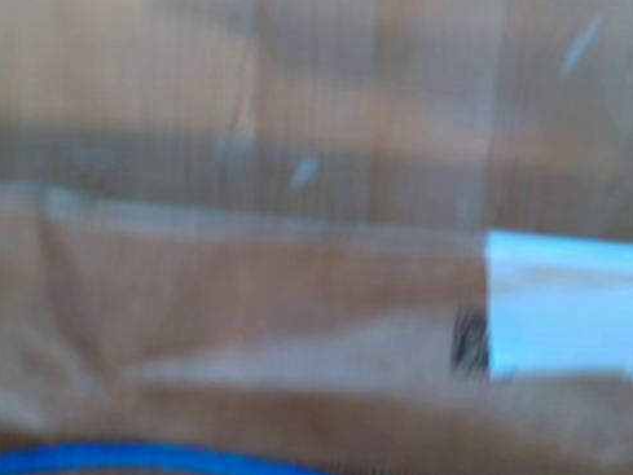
- Could you estimate how far pixel 251,27 is from the camera? (in m) Digits only.
= 0.279
- What is the distance between pixel 139,163 and pixel 251,27, measured point to point? (in m) Digits only.
= 0.068
- What's the camera depth reading for pixel 599,123? (in m) Digits only.
= 0.284
- What's the depth to pixel 139,163? (in m) Digits only.
= 0.301
- Tell me how far into the scene pixel 524,180 sits, measured from the camera. (in m) Digits only.
= 0.293
- Estimate the distance from the camera to pixel 8,35. (in m) Digits only.
= 0.286
